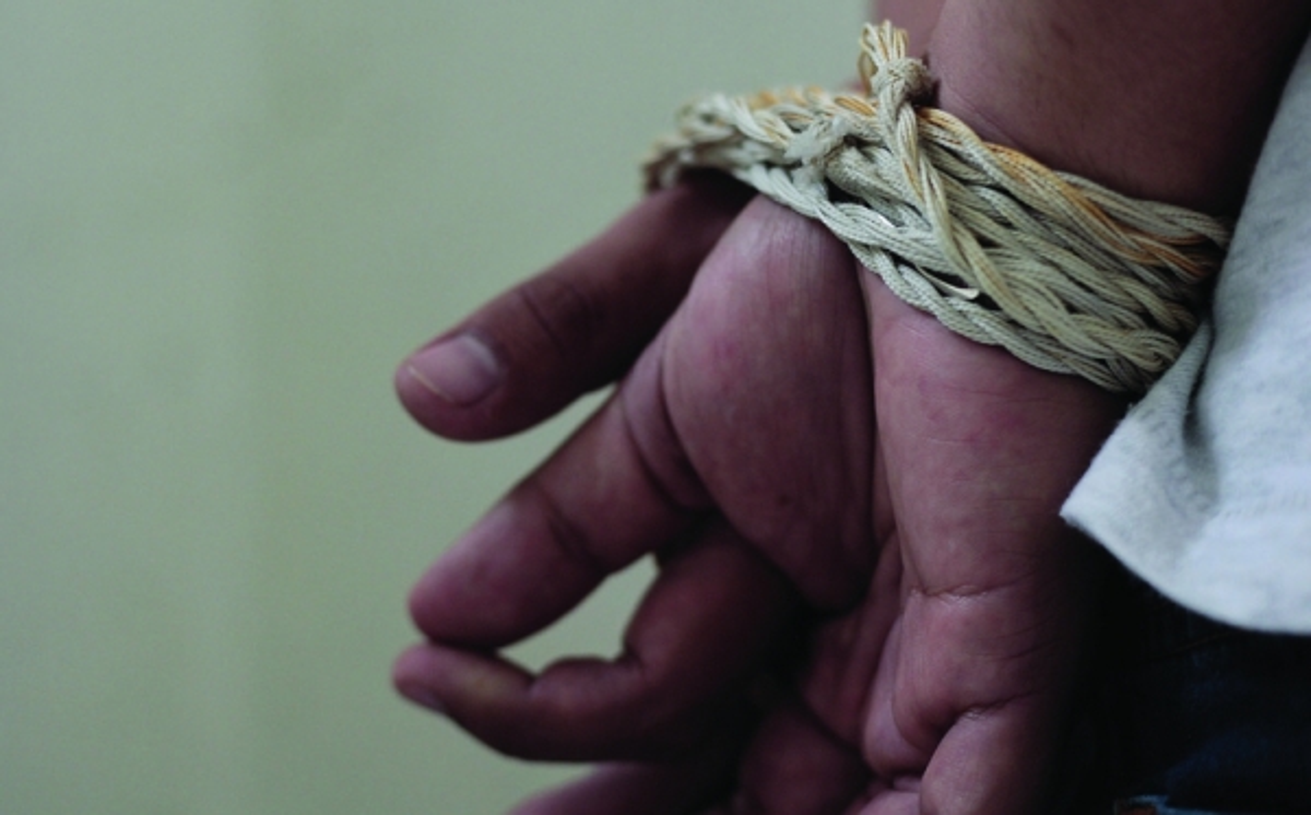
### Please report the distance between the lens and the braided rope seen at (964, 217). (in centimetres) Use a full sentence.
The depth at the braided rope seen at (964, 217) is 34 cm.

